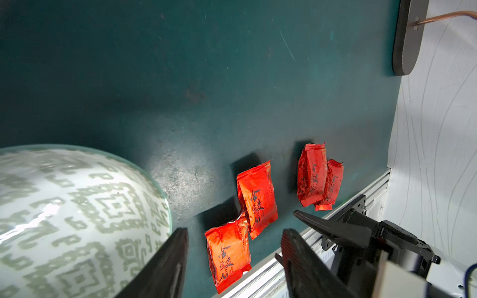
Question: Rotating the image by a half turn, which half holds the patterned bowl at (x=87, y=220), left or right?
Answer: right

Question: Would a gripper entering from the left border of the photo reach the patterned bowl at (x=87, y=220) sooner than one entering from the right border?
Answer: yes

